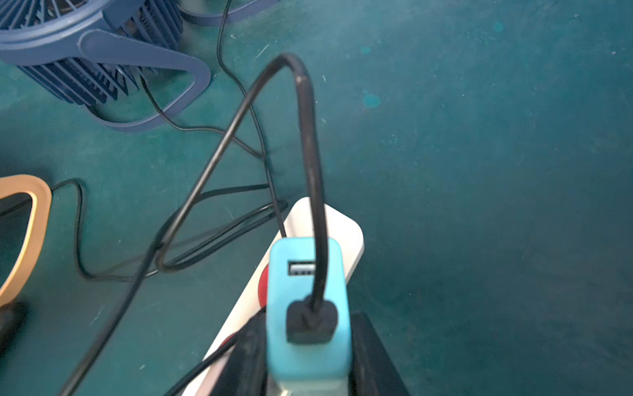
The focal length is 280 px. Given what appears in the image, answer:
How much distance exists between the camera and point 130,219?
0.223 m

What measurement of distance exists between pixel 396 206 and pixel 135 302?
0.199 metres

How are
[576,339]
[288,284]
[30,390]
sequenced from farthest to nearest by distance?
[30,390] > [576,339] > [288,284]

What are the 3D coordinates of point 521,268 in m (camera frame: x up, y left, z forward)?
(-0.037, -0.117, 0.172)

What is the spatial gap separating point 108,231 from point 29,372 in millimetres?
104

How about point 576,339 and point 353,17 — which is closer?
point 576,339

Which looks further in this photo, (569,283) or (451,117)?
(451,117)

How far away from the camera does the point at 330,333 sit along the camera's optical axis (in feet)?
0.272

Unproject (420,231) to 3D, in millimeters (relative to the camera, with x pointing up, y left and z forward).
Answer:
(-19, -66, 186)

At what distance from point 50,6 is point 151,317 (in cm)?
21.4

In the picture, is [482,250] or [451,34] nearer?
[482,250]

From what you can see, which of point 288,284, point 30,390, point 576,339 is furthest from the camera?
point 30,390

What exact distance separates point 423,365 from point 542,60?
0.210 meters

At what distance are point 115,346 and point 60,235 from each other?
11.0 cm

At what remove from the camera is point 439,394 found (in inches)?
6.37

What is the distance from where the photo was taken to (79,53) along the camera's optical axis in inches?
6.57

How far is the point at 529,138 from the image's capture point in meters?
0.192

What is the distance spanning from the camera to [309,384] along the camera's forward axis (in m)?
0.084

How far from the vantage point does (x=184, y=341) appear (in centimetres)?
18.9

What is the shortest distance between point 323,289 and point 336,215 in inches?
3.64

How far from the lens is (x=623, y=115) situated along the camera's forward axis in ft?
0.612

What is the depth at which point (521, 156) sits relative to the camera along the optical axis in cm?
18.9

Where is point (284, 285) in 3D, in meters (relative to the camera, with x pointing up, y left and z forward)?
(-0.026, 0.011, 0.092)
